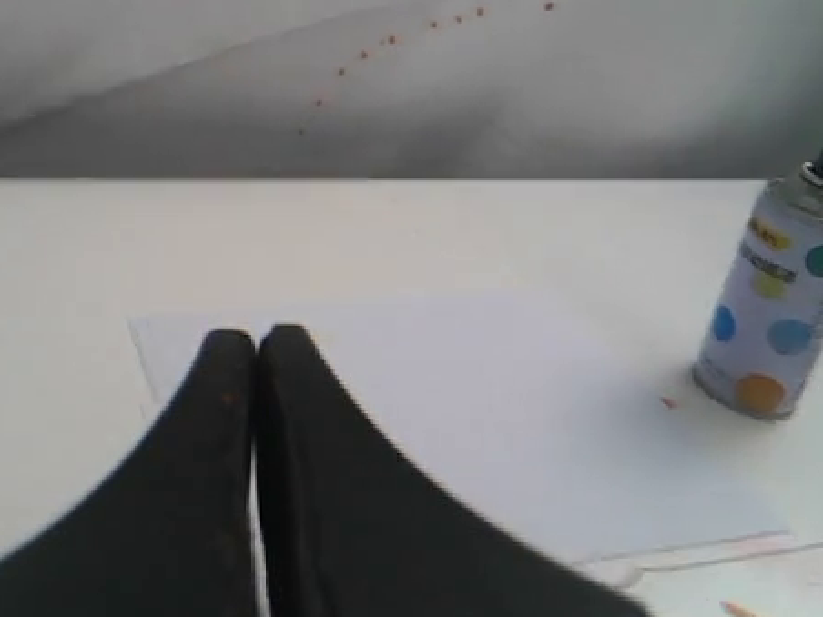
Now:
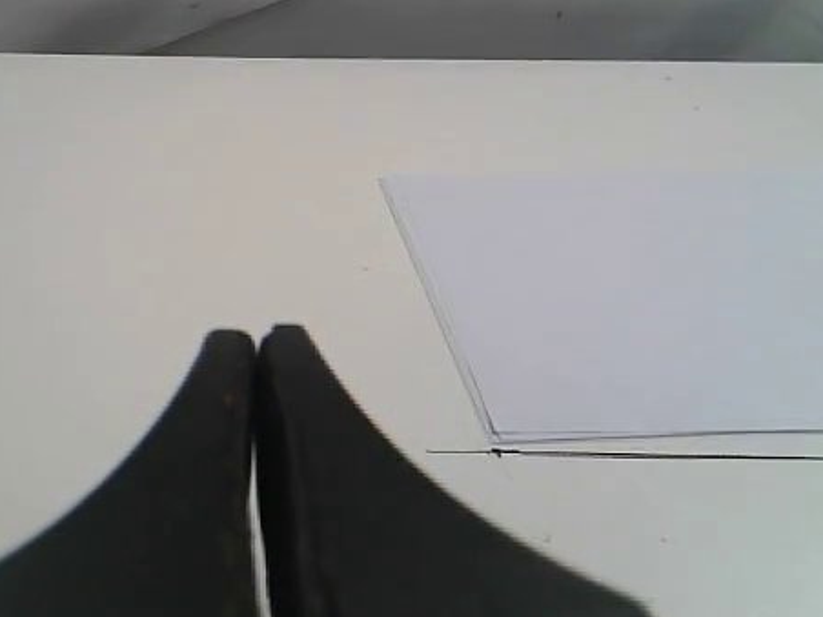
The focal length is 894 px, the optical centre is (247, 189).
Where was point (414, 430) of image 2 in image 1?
hidden
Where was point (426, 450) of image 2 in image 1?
out of view
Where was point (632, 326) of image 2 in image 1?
hidden
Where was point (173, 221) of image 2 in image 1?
out of view
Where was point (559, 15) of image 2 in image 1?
[302, 130]
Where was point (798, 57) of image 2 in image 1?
[502, 167]
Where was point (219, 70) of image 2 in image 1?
out of view
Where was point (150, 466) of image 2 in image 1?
on the gripper
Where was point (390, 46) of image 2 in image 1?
[148, 156]
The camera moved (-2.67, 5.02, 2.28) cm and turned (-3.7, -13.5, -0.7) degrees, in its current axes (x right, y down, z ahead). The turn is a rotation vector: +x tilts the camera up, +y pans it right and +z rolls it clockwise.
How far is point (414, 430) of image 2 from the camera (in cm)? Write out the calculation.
In image 1: hidden, so can't triangulate
Estimated depth ≈ 39.1 cm
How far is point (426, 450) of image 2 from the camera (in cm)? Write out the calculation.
In image 1: out of view, so can't triangulate
Estimated depth ≈ 38.2 cm
